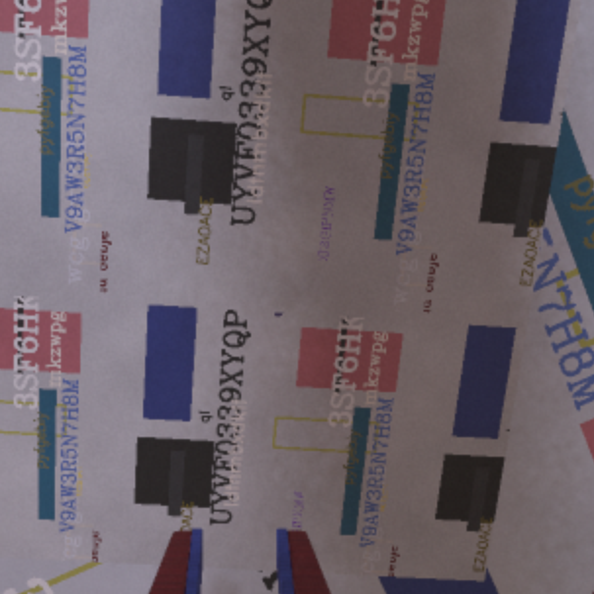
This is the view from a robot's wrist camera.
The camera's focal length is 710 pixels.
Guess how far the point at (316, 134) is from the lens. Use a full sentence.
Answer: The z-distance from the camera to the point at (316, 134) is 0.191 m.
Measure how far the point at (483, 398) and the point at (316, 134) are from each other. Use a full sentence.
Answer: The estimated distance from the point at (316, 134) to the point at (483, 398) is 0.092 m.
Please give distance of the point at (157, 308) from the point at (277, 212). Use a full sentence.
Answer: The distance from the point at (157, 308) to the point at (277, 212) is 0.043 m.
